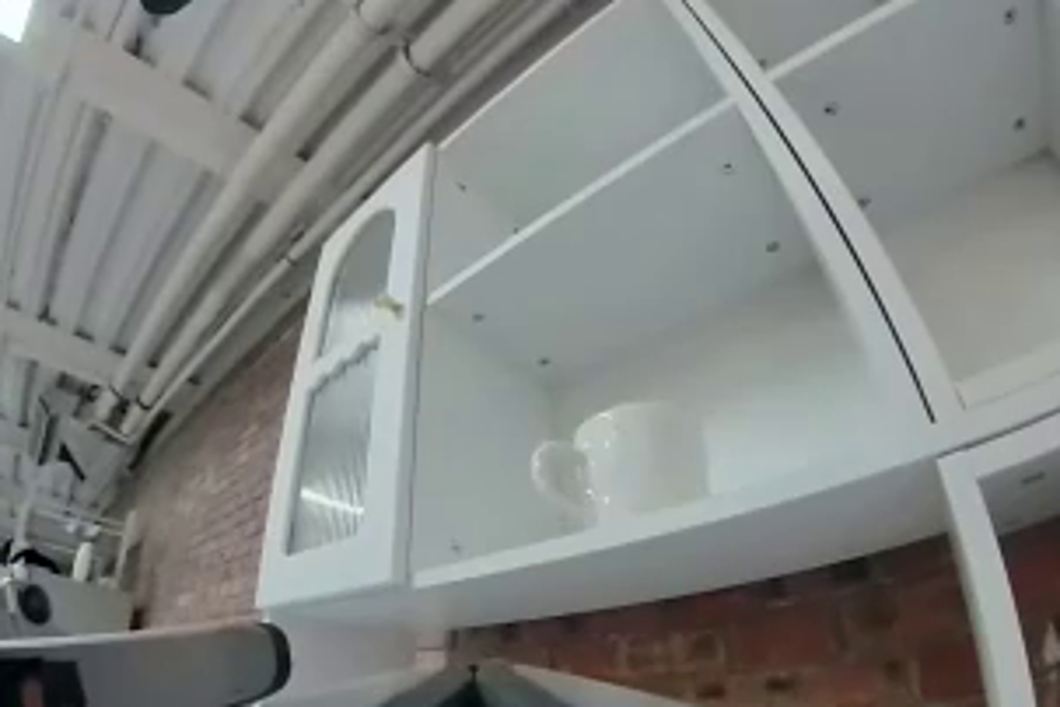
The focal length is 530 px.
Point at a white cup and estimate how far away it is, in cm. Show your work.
Location: (638, 456)
Edges: (533, 482), (700, 441)
Apparent span = sqrt((700 - 533)**2 + (482 - 441)**2) = 172 px
True span ~ 12.5 cm
Depth = focal length * true span / apparent span = 530 * 12.5 / 172 = 38.5 cm
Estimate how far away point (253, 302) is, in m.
1.953
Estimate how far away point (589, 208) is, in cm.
48.6
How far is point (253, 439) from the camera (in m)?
1.828
